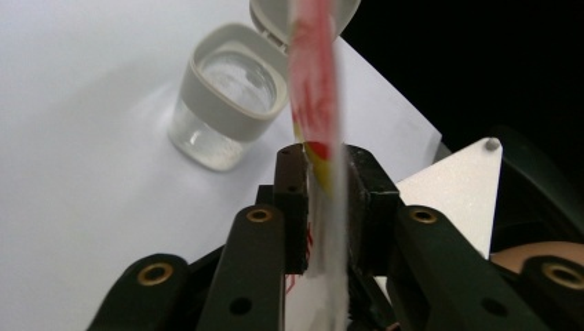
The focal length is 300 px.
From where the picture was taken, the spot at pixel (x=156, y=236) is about 23.8 cm away.
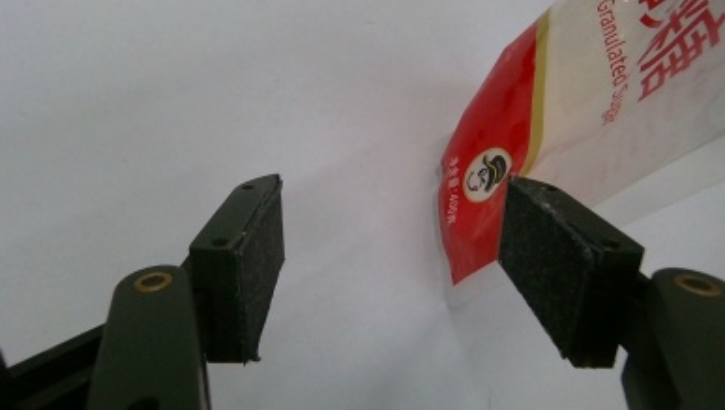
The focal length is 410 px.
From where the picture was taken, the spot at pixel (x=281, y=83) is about 19.2 cm away.
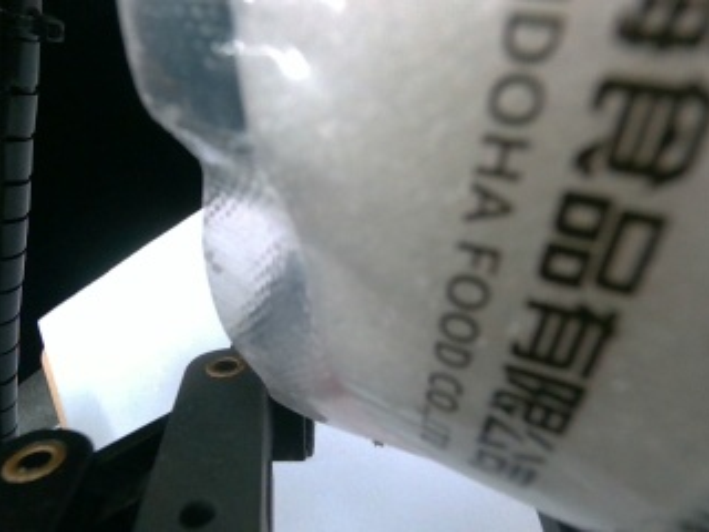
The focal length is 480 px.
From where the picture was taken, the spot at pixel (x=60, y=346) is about 35.4 cm away.
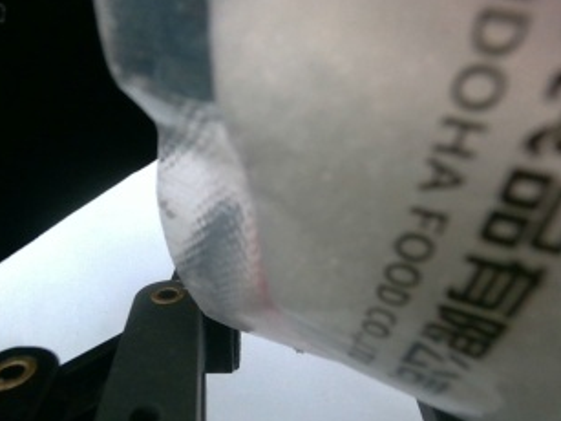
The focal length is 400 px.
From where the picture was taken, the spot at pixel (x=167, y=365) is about 6.6 cm away.
